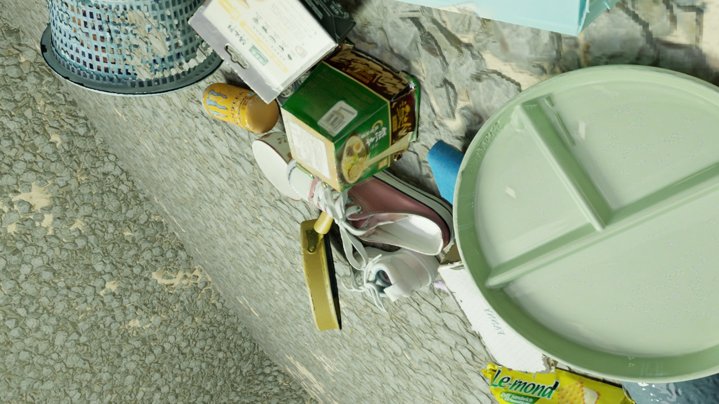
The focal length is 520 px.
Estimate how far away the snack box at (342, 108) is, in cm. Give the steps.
Edge pixels: (405, 72), (313, 175)
True span ≈ 14.6 cm
Span in pixels = √((405 − 313)² + (175 − 72)²) = 138 px
Distance from the camera = focal length × true span ÷ span in pixels = 520 × 14.6 ÷ 138 = 55.0 cm
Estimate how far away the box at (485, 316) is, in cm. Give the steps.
Edge pixels: (448, 250), (549, 372)
True span ≈ 17.8 cm
Span in pixels = √((549 − 448)² + (372 − 250)²) = 158 px
Distance from the camera = focal length × true span ÷ span in pixels = 520 × 17.8 ÷ 158 = 58.6 cm
